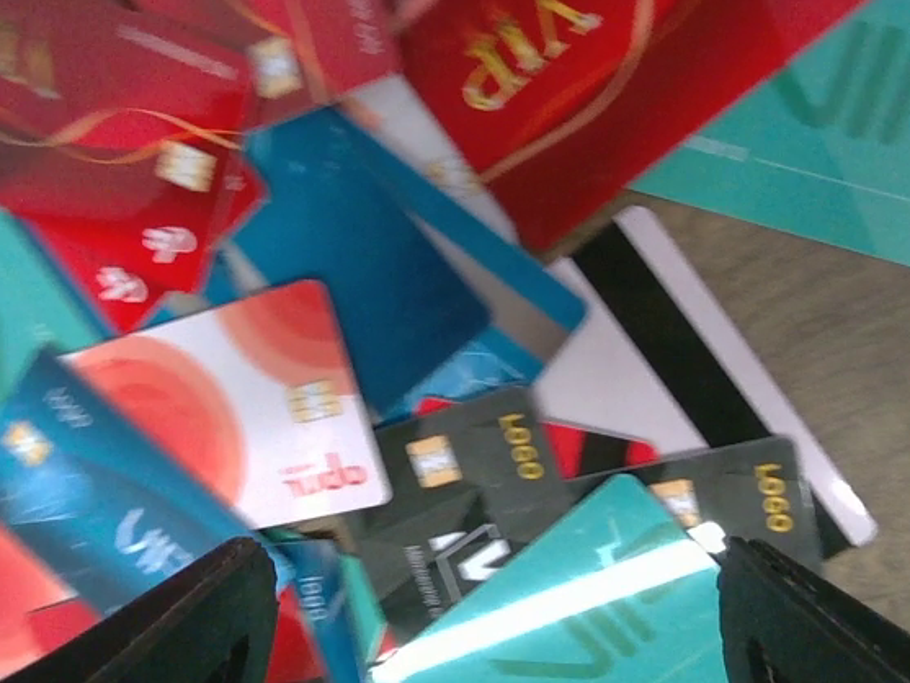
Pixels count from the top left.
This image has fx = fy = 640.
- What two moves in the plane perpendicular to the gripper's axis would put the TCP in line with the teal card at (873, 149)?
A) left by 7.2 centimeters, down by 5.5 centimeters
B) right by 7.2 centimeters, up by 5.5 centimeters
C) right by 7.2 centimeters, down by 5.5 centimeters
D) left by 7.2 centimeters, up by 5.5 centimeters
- B)
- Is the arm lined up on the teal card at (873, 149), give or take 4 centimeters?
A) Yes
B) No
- B)
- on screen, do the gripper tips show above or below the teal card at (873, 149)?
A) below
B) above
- A)
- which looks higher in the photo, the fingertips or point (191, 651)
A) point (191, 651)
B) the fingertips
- B)
